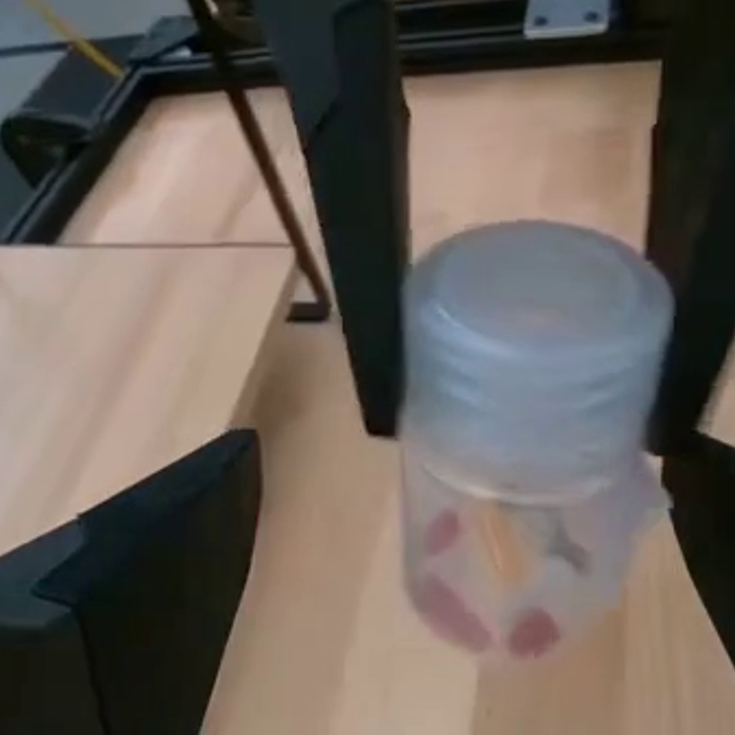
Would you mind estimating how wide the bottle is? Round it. Around 3 cm across.
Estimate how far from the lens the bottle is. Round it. It's roughly 8 cm from the lens.
